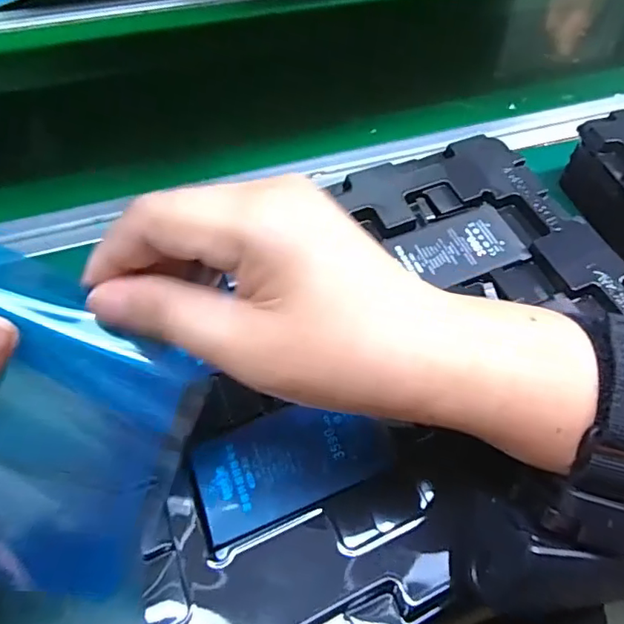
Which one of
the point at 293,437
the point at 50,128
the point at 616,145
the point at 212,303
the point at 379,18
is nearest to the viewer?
the point at 212,303

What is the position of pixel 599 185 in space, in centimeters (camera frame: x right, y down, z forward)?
(22.0, -9.7, 38.9)

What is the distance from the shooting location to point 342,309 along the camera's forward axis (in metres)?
0.159

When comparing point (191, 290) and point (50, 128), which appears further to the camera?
point (50, 128)

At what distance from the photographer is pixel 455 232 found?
0.314 metres

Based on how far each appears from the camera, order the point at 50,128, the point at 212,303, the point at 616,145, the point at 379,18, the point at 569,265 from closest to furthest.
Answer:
1. the point at 212,303
2. the point at 569,265
3. the point at 616,145
4. the point at 50,128
5. the point at 379,18

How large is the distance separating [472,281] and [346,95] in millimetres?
526

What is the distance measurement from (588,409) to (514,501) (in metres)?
0.046

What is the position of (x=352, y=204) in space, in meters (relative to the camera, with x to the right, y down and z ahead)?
(0.025, -0.066, 0.321)

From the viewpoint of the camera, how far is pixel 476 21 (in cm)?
69.1

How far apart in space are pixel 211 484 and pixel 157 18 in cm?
58.3

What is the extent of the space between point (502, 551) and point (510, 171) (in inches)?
9.28

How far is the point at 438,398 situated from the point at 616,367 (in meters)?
0.062

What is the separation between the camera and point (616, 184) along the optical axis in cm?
37.4

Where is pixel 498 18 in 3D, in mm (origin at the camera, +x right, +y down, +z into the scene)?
(268, -419, 712)

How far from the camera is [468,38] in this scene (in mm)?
705

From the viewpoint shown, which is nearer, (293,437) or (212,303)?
(212,303)

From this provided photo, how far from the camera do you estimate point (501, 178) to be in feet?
1.083

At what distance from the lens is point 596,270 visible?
0.959 feet

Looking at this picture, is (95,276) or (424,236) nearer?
(95,276)

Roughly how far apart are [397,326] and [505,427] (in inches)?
2.10

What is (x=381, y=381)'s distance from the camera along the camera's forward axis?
0.540ft

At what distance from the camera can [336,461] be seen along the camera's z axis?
24.5 centimetres
